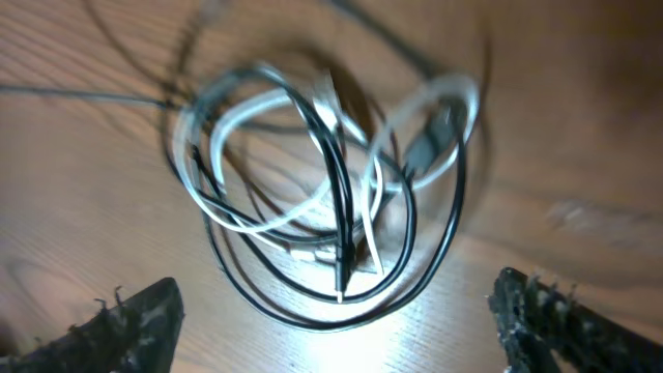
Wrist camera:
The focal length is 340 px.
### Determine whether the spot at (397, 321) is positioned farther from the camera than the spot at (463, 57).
yes

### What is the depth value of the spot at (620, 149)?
Its depth is about 0.144 m.

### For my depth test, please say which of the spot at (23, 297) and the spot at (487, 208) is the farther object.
The spot at (23, 297), I'd say.

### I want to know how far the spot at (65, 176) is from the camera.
I'd say 0.306 m.

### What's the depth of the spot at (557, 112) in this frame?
It's about 0.150 m away.

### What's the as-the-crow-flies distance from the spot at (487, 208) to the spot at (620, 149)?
About 0.059 m apart.

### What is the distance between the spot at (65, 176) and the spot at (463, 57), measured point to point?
They're about 0.344 m apart.

